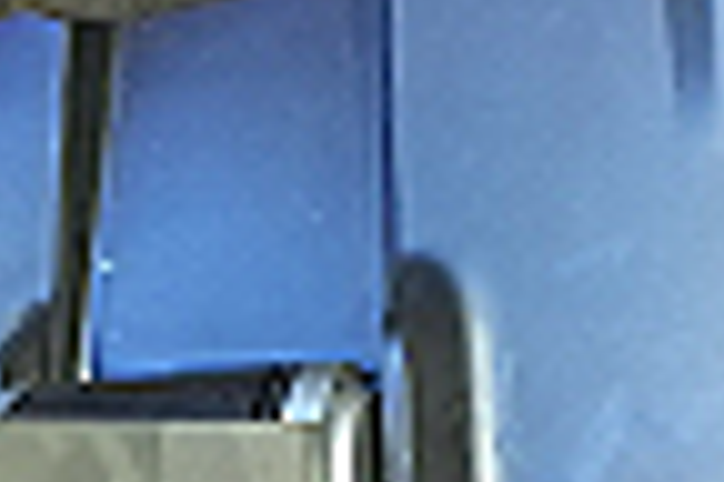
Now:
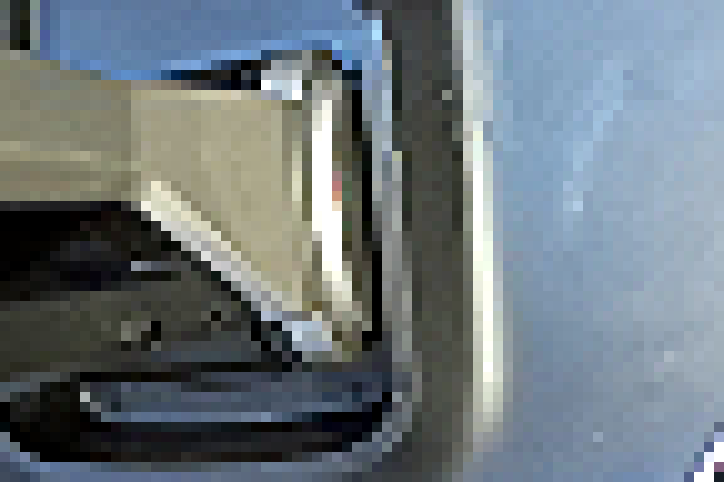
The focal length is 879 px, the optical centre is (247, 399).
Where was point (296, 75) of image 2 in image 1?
[321, 392]
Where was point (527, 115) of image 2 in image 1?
[538, 436]
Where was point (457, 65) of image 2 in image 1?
[470, 381]
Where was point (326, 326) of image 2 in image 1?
out of view
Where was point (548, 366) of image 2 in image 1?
out of view
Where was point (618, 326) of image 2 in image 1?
out of view
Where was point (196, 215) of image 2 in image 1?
out of view
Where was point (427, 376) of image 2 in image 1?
out of view
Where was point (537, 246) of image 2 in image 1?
out of view
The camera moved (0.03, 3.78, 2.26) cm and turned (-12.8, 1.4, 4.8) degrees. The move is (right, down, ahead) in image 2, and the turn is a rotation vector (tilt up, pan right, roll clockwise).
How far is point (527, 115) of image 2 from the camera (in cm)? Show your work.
Same point in image 1: (538, 436)
Lens distortion: small
Without the rotation = (538, 436) rotated by (12.8, -1.4, -4.8) degrees = (513, 214)
Disparity in y = 214 - 115 = 99 px
Pixels from centre = 214 - 399 = -185 px
Depth = (focal length * move down - pixels from centre * move ahead) / disparity = (879 * 3.78 - (-185) * 2.26) / 99 = (3322.62 - (-418.1)) / 99 = 3740.72 / 99 = 37.8 cm
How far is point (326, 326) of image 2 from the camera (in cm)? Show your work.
Same point in image 1: out of view, so can't triangulate
Depth by eye ~ 33.9 cm
